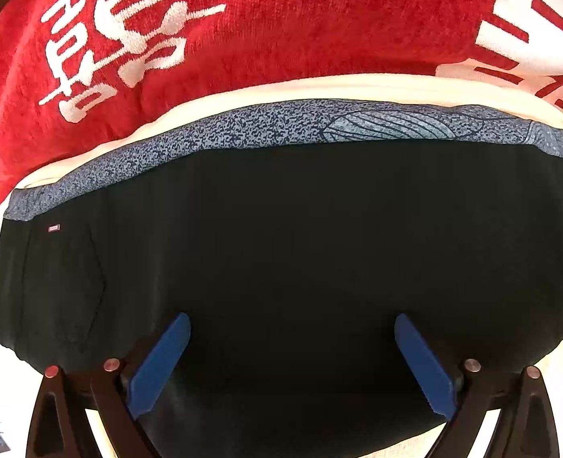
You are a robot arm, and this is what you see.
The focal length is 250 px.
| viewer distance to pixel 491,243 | 106 millimeters |
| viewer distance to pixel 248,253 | 123 millimeters |
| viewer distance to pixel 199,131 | 136 millimeters |
